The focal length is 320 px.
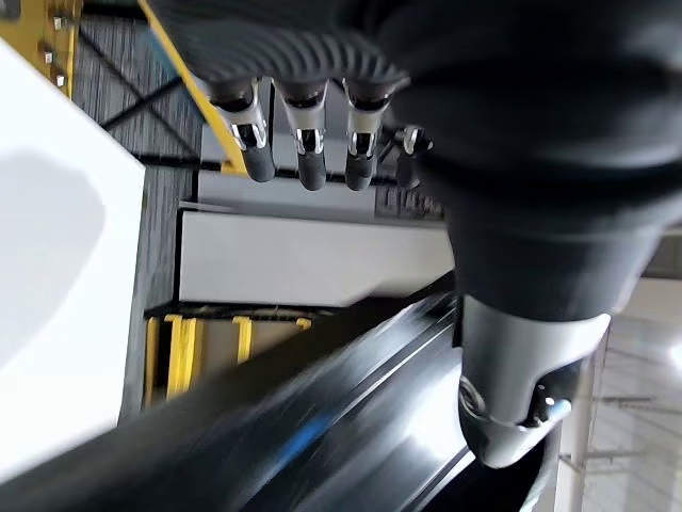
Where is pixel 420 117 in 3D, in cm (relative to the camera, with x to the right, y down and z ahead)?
(1.4, -2.9, 6.4)

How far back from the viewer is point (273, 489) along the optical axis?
119mm

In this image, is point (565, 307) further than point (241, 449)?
No

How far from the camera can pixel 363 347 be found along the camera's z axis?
0.124 m

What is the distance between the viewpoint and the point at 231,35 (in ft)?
0.226

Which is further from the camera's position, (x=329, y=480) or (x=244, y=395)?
(x=329, y=480)

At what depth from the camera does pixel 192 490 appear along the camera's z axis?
96mm

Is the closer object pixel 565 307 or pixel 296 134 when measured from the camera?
pixel 565 307

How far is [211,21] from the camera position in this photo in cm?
6.5

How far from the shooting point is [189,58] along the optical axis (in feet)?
0.254

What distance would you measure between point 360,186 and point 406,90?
0.346 ft

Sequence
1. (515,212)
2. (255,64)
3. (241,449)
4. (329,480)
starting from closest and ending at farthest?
(515,212)
(255,64)
(241,449)
(329,480)

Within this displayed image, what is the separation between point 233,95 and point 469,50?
8.6cm

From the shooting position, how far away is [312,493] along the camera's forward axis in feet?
0.437

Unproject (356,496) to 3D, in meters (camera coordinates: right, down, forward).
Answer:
(0.003, 0.110, 0.152)

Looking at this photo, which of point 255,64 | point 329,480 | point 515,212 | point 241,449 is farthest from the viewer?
point 329,480

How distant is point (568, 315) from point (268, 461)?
4.15 inches

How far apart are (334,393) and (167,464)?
0.056 m

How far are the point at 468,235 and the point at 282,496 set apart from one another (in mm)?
121

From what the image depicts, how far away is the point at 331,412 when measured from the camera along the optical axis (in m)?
0.126

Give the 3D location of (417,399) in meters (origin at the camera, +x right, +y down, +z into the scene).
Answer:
(0.033, 0.068, 0.162)

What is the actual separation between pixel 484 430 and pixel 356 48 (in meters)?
0.112

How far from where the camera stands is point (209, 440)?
95mm
